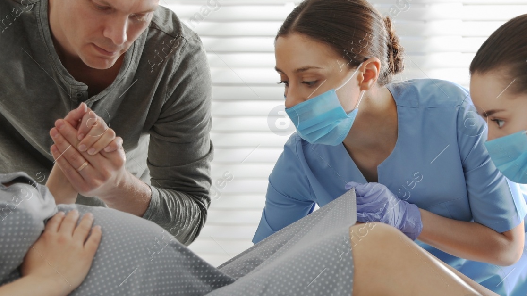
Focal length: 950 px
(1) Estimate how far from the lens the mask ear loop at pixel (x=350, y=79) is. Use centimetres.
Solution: Roughly 156.9 cm.
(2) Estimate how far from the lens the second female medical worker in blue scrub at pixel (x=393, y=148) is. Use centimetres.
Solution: Roughly 167.9 cm.
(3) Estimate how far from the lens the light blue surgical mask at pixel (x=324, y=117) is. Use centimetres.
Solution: Roughly 154.8 cm.
